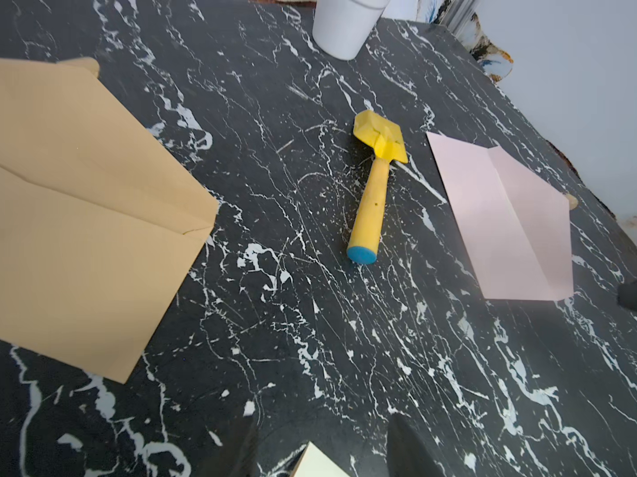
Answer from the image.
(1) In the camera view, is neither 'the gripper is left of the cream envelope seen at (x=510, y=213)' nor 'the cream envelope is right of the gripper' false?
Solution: yes
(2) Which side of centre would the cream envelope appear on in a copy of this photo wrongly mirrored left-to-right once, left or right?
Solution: left
